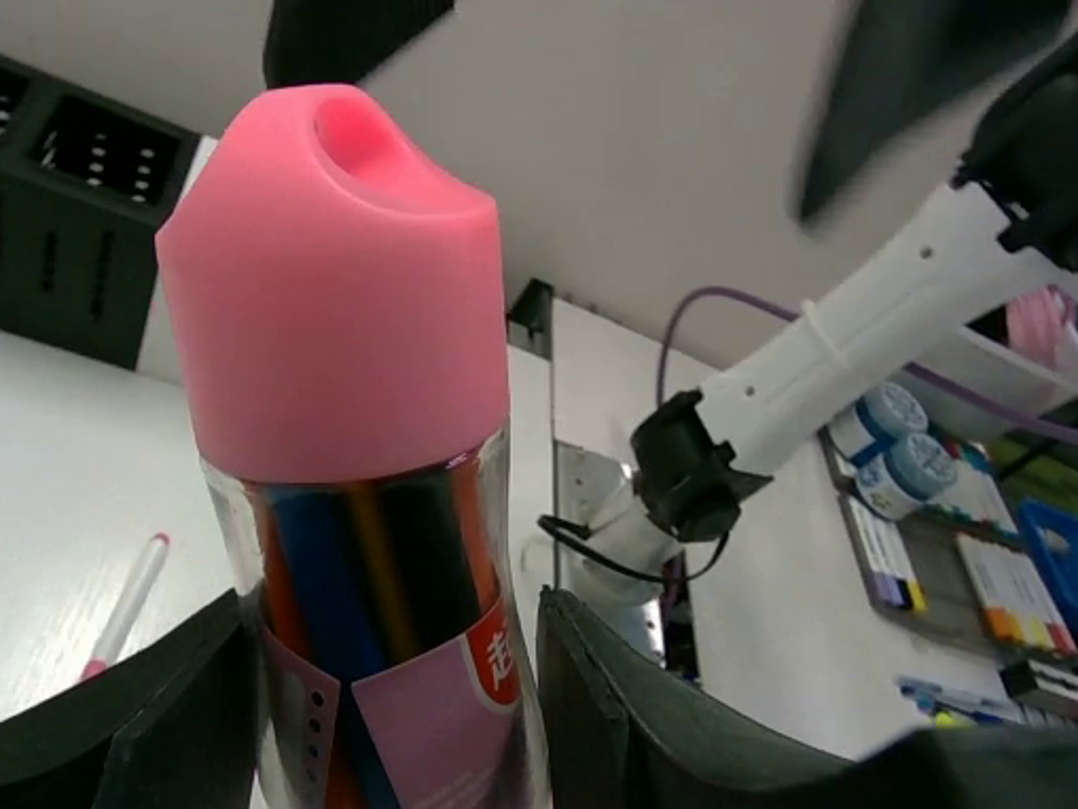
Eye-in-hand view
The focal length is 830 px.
Right or left: which direction should I push the pink cap at pixel 331,270 to close its gap with the photo's centre line? right
If the pink cap at pixel 331,270 must end up exactly halfway across the photo, which way does it travel, right or left? right
